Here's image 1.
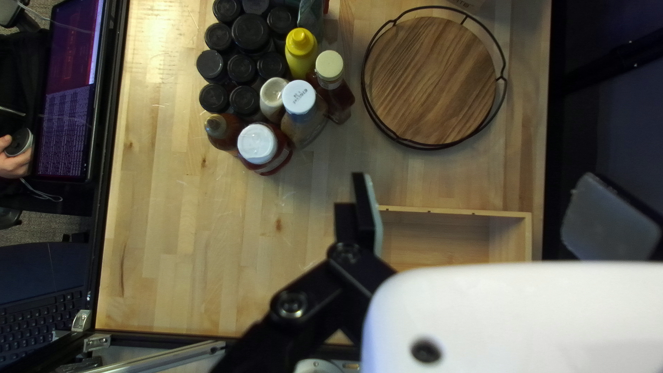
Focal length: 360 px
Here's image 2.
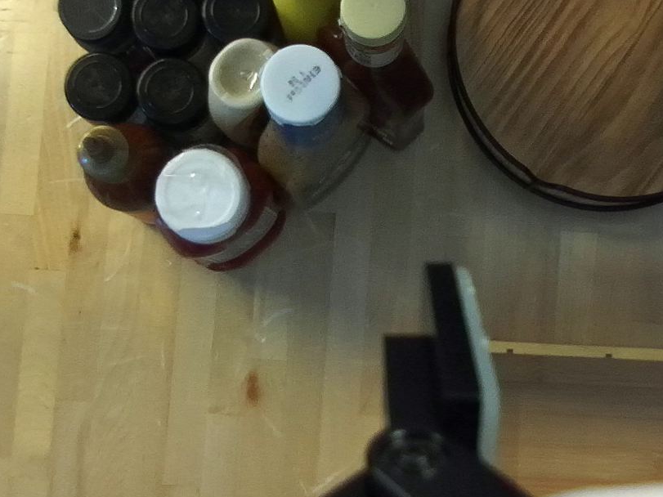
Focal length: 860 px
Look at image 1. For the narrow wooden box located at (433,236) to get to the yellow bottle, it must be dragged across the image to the left.
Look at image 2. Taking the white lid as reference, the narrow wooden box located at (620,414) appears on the right side in the photo.
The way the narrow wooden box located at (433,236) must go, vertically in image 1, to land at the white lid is up.
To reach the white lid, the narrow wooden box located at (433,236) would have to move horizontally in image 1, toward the left.
